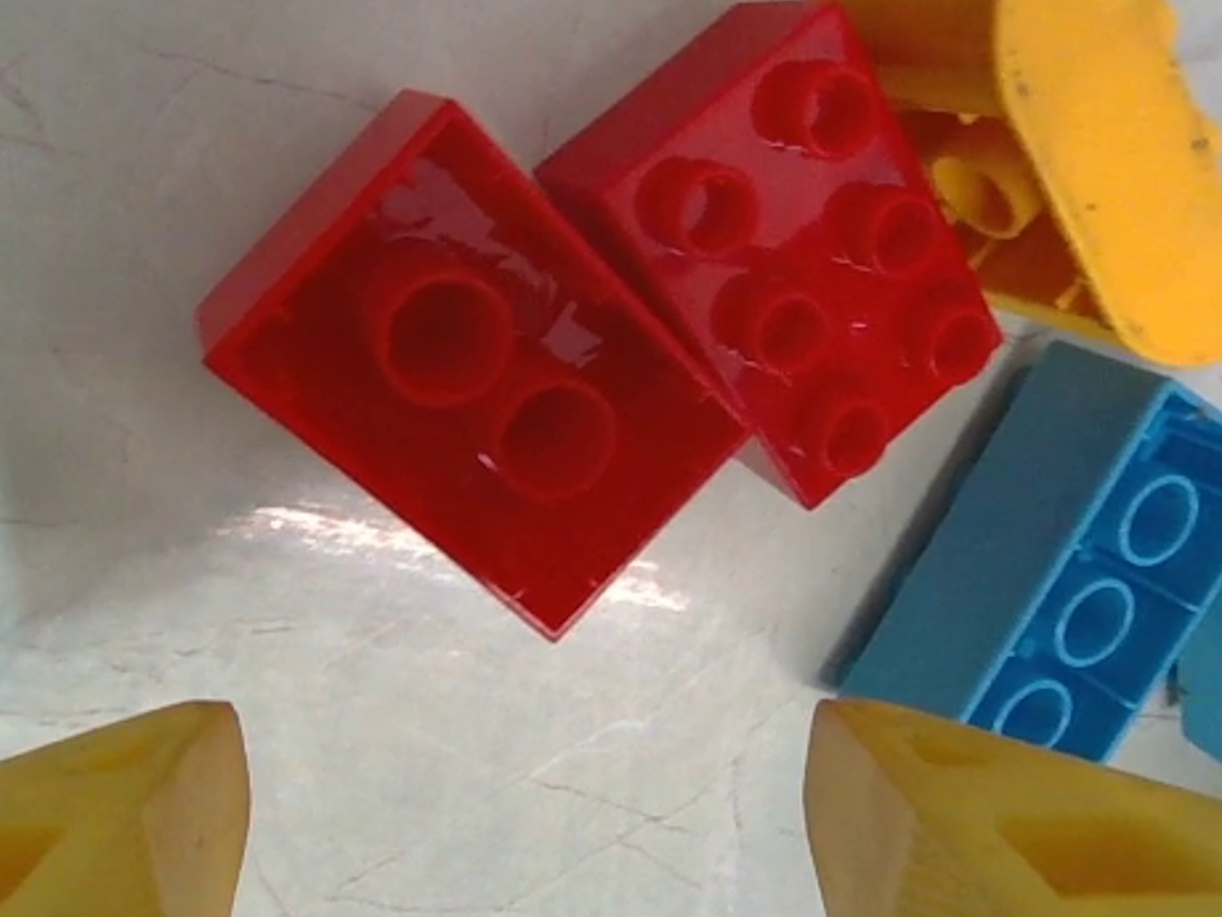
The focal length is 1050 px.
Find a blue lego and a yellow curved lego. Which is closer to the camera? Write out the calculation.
Blue lego: pixel (1111, 503), depth ≈ 13.6 cm
Yellow curved lego: pixel (1013, 25), depth ≈ 9.6 cm
Compare the depths: 9.6 < 13.6
Closer: yellow curved lego
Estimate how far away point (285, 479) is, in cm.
12.0
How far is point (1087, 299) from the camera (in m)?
0.12
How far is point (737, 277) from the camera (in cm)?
10.9
